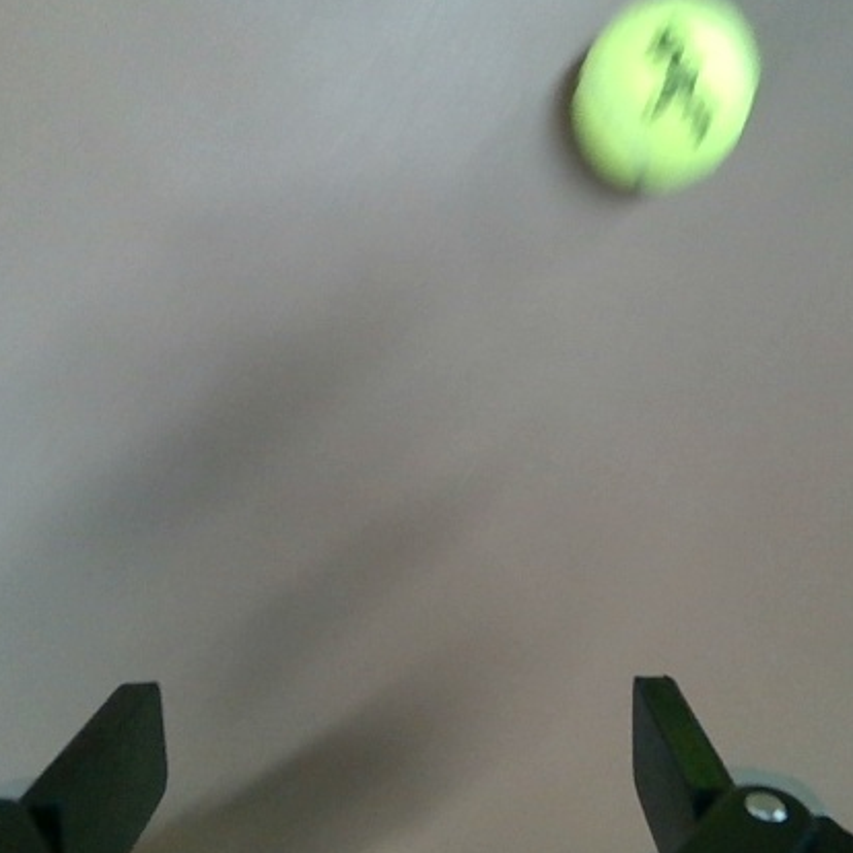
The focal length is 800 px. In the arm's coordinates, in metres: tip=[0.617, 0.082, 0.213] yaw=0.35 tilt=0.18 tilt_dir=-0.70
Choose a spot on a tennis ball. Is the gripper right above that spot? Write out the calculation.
Tennis ball: at (668, 75)
Going straight down, the gripper lands at: (381, 409)
Gap right in the picture ≈ 0.108 m
Gap up in the picture ≈ 0.137 m
Picture right, in the arm's axes = (cos(yaw), sin(yaw)) = (cos(0.35), sin(0.35)) = (0.939, 0.343)
Picture up, in the arm's axes = (-sin(yaw), cos(yaw)) = (-0.343, 0.939)
Move = gap right × picture right + gap up × picture up = 0.108 × (0.939, 0.343) + 0.137 × (-0.343, 0.939) = (0.054, 0.166) m
Target = tip + move = (0.617, 0.082) + (0.054, 0.166) = (0.671, 0.248) m
Distance to move = √(0.054² + 0.166²) = 0.175 m
Lined up (within 0.02 m)? 0.175 ≥ 0.02, so no
